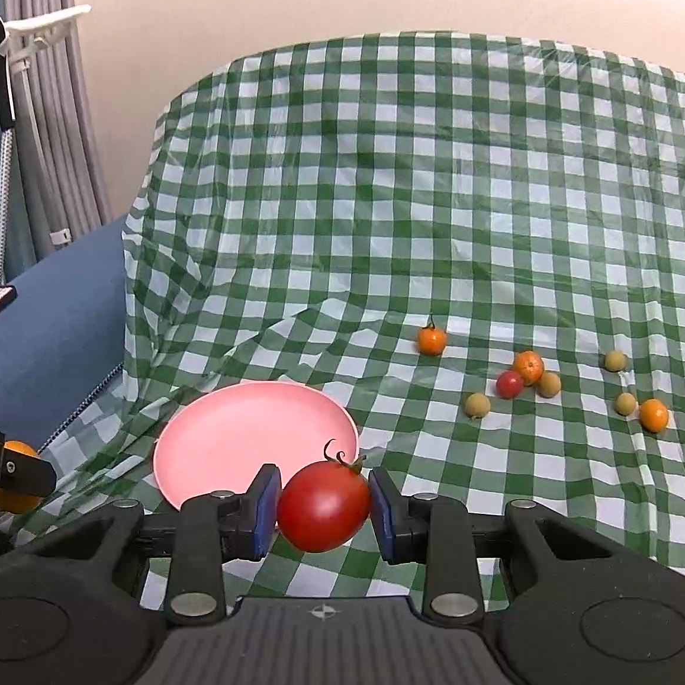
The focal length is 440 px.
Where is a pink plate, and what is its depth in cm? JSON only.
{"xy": [216, 444], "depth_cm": 44.2}
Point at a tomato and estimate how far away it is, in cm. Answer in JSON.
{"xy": [324, 503], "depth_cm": 12.5}
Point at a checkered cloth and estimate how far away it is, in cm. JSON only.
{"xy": [571, 203], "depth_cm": 56.9}
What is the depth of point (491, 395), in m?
0.49
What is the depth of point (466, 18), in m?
0.59
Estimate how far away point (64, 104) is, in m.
0.80
